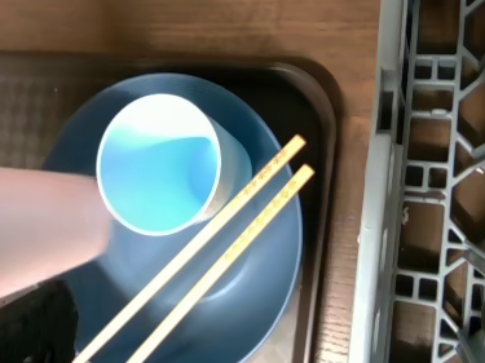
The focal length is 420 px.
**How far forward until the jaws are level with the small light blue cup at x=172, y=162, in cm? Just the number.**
19.0

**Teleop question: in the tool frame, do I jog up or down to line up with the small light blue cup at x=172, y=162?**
down

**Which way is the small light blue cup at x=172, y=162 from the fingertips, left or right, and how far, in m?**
0.068 to the left

